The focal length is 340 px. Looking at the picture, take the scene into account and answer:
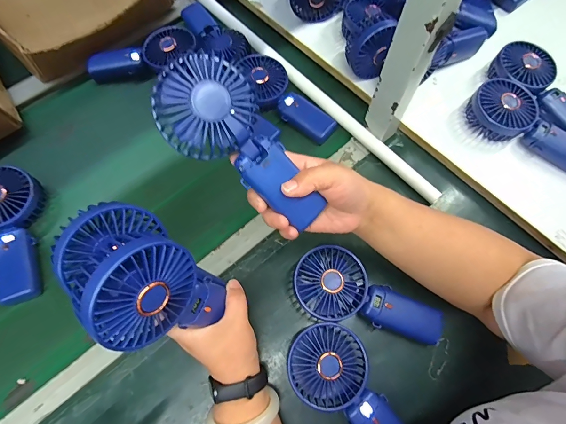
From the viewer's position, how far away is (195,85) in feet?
0.875

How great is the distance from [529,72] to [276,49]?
38.6 cm

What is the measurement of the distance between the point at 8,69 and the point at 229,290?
0.587m

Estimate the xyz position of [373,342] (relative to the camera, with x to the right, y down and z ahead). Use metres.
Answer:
(0.114, 0.163, 0.416)

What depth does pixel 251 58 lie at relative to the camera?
1.741 ft

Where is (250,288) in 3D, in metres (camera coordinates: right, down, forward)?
(-0.042, 0.099, 0.435)

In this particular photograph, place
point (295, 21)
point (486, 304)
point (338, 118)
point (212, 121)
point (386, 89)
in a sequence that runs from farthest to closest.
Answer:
point (295, 21) → point (338, 118) → point (386, 89) → point (486, 304) → point (212, 121)

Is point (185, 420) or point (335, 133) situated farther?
point (335, 133)

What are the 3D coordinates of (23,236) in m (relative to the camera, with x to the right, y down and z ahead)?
(-0.340, 0.032, 0.446)

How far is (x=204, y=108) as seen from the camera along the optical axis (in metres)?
0.270

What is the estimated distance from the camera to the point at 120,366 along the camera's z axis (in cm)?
40.4

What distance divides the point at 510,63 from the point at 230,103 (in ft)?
1.497

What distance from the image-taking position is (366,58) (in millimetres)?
493

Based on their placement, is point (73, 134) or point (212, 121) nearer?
point (212, 121)

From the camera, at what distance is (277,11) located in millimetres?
591

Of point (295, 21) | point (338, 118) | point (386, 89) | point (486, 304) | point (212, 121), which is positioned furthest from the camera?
point (295, 21)

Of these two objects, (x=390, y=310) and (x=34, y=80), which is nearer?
(x=390, y=310)

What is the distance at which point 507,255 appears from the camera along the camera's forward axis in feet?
1.185

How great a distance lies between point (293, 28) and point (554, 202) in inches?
18.97

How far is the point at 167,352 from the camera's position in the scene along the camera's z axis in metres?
0.403

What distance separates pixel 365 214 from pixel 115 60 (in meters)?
0.485

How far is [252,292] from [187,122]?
9.52 inches

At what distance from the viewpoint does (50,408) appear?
395 millimetres
